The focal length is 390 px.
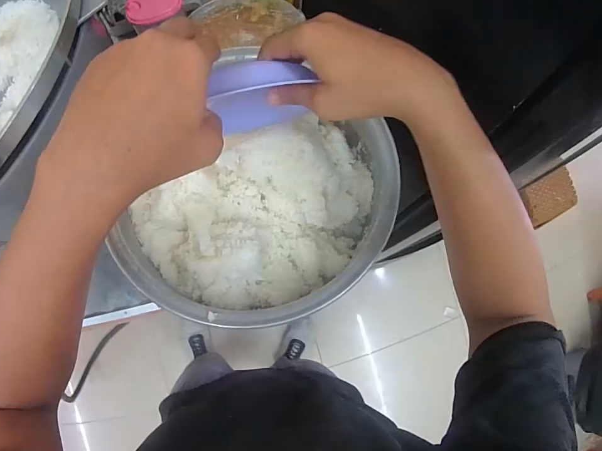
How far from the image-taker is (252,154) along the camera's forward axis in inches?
17.21

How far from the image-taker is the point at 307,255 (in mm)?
481

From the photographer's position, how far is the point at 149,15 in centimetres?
57.4

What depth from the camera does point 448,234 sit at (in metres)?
0.301

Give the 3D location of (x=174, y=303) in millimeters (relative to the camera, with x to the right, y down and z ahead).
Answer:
(-128, 81, 377)

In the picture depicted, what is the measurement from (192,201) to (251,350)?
1.115 m

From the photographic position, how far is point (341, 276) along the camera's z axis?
40.6cm

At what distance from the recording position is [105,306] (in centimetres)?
60.2

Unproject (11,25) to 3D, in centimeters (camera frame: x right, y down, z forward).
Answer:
(-45.5, -33.8, 43.6)

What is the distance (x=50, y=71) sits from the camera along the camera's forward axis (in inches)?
11.20

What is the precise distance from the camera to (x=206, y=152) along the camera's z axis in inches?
8.18

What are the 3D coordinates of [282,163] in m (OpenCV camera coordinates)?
(-0.021, -0.072, 0.446)

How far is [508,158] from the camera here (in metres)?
1.059
